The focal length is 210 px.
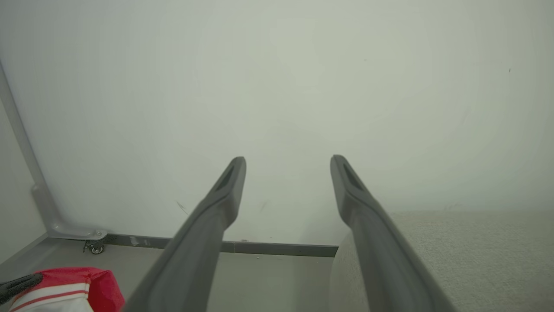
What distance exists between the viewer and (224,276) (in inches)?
27.21

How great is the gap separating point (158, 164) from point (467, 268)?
0.750m

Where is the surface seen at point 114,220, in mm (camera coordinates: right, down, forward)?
(-593, 176, 770)

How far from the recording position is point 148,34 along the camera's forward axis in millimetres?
520

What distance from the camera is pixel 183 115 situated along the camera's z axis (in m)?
0.597

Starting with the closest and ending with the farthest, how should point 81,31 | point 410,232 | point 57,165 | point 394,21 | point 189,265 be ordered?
1. point 189,265
2. point 410,232
3. point 394,21
4. point 81,31
5. point 57,165

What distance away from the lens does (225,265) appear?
0.733 meters

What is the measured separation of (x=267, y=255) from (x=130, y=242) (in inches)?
20.43

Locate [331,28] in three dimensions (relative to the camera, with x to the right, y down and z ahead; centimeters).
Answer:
(12.3, -32.5, 47.9)

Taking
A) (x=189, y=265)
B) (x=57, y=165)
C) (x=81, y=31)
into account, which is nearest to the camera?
(x=189, y=265)

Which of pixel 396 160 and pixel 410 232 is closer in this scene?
pixel 410 232

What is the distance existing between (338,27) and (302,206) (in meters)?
0.488

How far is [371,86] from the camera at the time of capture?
1.711 feet

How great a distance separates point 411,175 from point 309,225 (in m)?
0.344

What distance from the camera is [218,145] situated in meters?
0.624

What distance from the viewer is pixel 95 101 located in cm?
60.0

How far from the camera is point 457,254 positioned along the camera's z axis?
289mm

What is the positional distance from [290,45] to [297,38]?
22 millimetres

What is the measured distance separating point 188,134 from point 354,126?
46.2 centimetres

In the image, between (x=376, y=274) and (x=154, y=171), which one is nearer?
(x=376, y=274)

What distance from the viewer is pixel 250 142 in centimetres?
61.3

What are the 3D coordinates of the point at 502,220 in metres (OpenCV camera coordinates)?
(0.393, 0.084, 0.354)

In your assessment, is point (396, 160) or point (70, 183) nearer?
point (396, 160)
